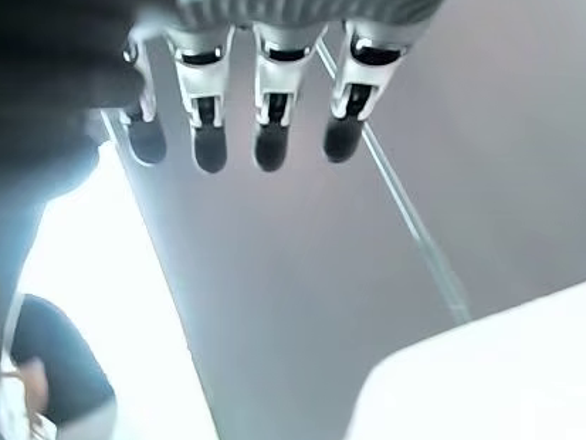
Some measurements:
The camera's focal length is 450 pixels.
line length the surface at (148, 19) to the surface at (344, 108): 120 millimetres
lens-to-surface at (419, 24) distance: 111 millimetres
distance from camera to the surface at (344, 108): 183 millimetres
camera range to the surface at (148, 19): 72 millimetres
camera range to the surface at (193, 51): 154 millimetres
